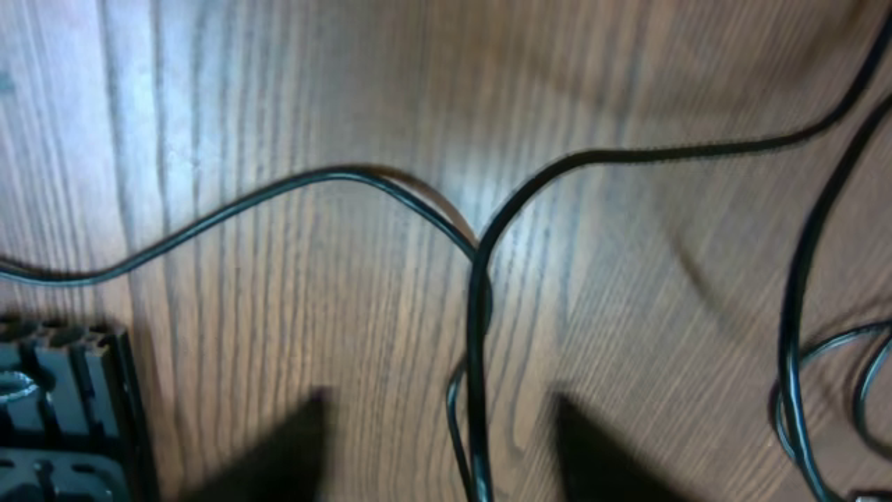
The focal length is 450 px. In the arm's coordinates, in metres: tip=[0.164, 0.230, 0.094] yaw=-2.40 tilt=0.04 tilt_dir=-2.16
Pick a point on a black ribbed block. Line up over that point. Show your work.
Black ribbed block: at (63, 417)
Going straight down, the gripper lands at: (435, 225)
Offset right in the image ≈ -0.173 m
Offset up in the image ≈ -0.088 m
Image right, in the arm's axes = (cos(yaw), sin(yaw)) = (cos(-2.40), sin(-2.40)) = (-0.737, -0.675)
Image up, in the arm's axes = (-sin(yaw), cos(yaw)) = (0.675, -0.737)
Move = offset right · image right + offset up · image up = -0.173 · (-0.737, -0.675) + (-0.088) · (0.675, -0.737) = (0.068, 0.182) m
Target = tip + move = (0.164, 0.230) + (0.068, 0.182) = (0.232, 0.412) m
Distance to move = √(0.068² + 0.182²) = 0.194 m
Lined up before moving (within 0.02 m)? 0.194 ≥ 0.02, so no
